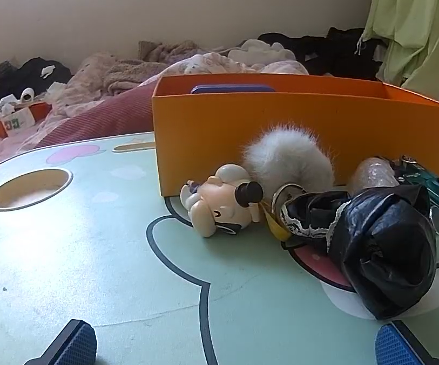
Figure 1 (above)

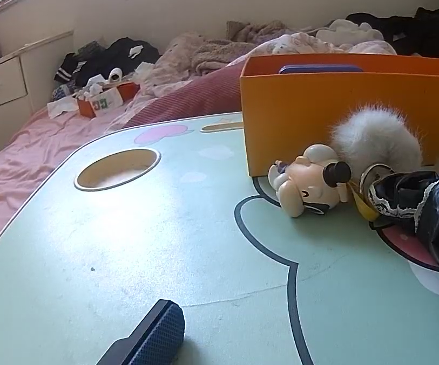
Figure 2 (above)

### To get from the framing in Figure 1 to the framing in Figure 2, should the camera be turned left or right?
left

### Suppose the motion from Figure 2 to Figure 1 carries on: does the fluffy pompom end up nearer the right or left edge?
left

